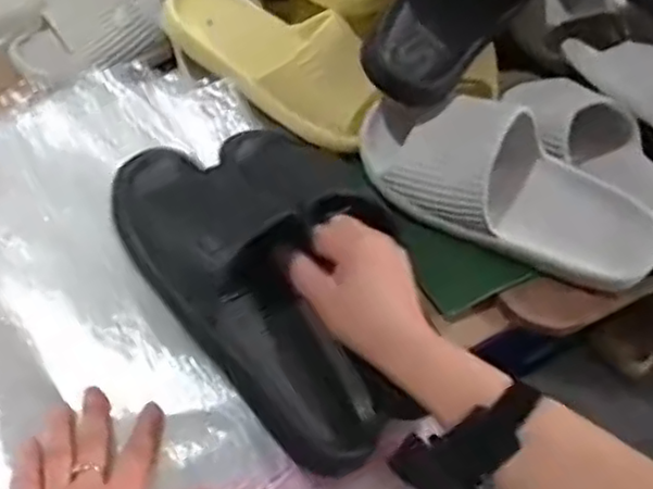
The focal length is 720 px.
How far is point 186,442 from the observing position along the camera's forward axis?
19.16 inches

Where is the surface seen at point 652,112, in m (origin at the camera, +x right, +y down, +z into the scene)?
(0.311, -0.123, 0.753)

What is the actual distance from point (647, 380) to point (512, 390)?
1269 mm

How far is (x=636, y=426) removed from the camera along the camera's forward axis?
1.657m

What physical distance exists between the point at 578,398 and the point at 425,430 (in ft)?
4.228

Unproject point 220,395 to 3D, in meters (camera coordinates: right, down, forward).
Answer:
(-0.079, 0.111, 0.516)

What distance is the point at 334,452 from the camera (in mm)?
470

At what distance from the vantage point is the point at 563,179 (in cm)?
65.1

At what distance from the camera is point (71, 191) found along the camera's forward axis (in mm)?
600

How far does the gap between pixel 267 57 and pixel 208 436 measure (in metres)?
0.408

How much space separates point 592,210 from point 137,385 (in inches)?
16.18

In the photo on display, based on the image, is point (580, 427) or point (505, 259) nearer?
point (580, 427)

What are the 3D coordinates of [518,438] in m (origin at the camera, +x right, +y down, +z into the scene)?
(0.123, 0.127, 0.472)

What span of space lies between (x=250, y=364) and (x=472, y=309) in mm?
254

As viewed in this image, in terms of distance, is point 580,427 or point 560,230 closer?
point 580,427

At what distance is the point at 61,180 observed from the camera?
1.982 feet

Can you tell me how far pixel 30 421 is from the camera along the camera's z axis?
471 mm

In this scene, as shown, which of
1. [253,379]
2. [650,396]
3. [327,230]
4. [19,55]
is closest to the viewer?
[253,379]

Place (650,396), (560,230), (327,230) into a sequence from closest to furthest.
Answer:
1. (327,230)
2. (560,230)
3. (650,396)

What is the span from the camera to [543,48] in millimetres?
867

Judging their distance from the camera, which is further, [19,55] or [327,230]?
[19,55]

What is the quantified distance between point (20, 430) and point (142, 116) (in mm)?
311

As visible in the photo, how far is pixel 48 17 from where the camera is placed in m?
0.760
